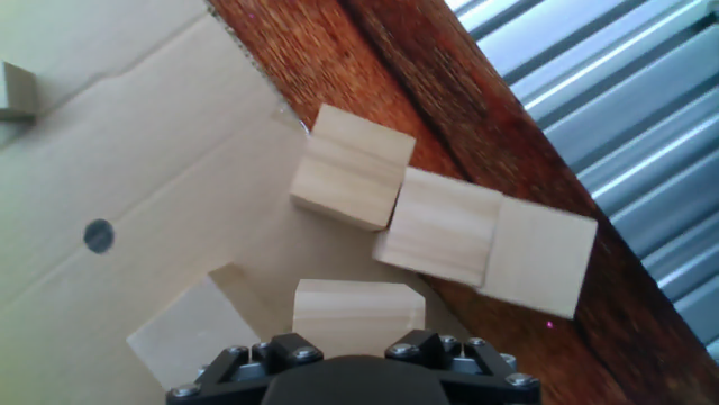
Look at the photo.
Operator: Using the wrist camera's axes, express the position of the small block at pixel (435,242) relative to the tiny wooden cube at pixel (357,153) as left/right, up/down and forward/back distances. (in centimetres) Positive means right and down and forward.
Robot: (4.5, 5.2, 0.0)
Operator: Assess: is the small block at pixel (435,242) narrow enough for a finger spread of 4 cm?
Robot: No.
